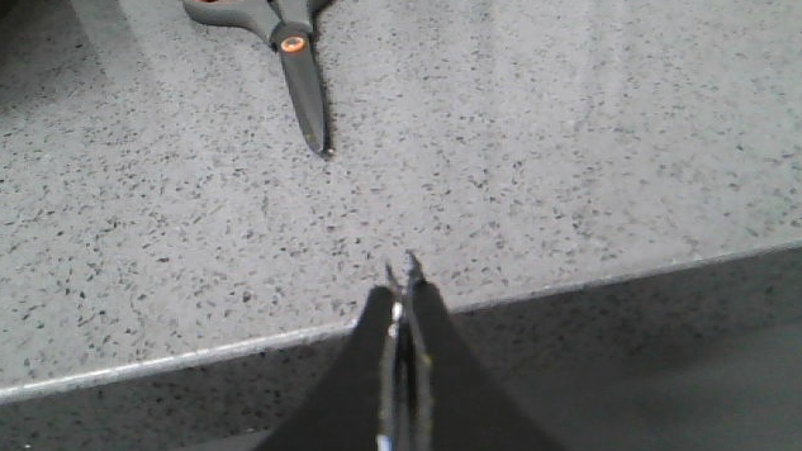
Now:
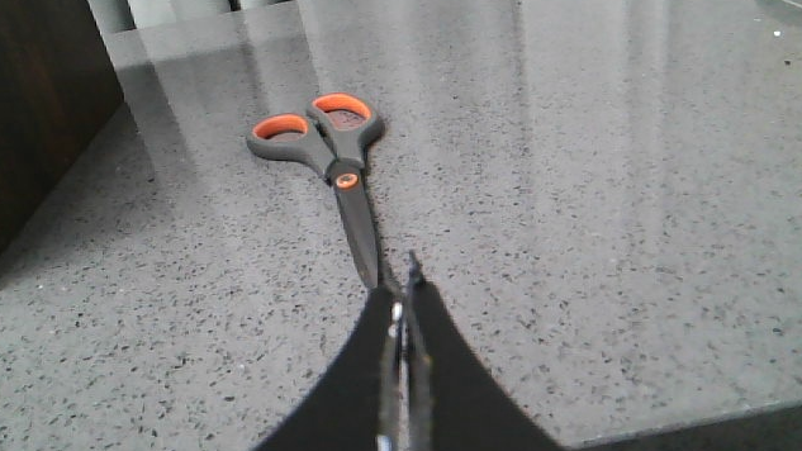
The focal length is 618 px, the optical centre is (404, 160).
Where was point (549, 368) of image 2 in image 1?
[499, 224]
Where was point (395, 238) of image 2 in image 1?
[345, 104]
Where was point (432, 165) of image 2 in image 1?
[386, 30]
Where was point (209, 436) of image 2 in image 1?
[141, 296]
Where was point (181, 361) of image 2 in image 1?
[112, 225]
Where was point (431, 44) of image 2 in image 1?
out of view
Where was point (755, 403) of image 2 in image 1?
[707, 254]
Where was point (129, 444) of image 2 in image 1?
[55, 305]
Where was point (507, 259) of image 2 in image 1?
[461, 122]
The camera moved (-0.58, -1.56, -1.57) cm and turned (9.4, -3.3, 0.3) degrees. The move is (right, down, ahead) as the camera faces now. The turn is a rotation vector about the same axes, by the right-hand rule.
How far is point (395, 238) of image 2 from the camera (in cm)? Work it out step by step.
Same point in image 1: (345, 104)
Lens distortion: small
Corrected for the turn = (345, 104) rotated by (-9.4, 3.3, -0.3) degrees = (381, 206)
Shift in y = 206 − 238 = -32 px
Pixels from centre = 206 − 160 = 46 px
Depth = (focal length × move down − pixels from centre × move ahead) / shift = (618 × (-1.56) − 46 × (-1.57)) / (-32) = (-964.08 − (-72.22)) / (-32) = -891.86 / (-32) = 27.9 cm
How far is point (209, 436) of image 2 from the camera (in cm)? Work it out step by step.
Same point in image 1: (141, 296)
Lens distortion: small
Corrected for the turn = (141, 296) rotated by (-9.4, 3.3, -0.3) degrees = (171, 404)
Shift in x = 171 − 209 = -38 px
Pixels from centre = 171 − 404 = -233 px
Depth = (focal length × move right − pixels from centre × move ahead) / shift = (618 × (-0.58) − (-233) × (-1.57)) / (-38) = (-358.44 − 365.81) / (-38) = -724.25 / (-38) = 19.1 cm
